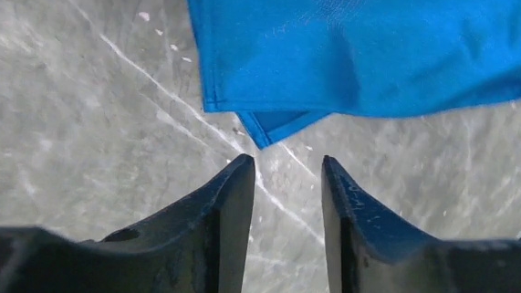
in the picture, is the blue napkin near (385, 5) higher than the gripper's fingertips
Yes.
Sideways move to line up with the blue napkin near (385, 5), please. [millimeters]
51 mm to the right.
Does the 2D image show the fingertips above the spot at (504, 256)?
Yes.
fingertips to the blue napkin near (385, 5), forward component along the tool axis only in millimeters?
106 mm.
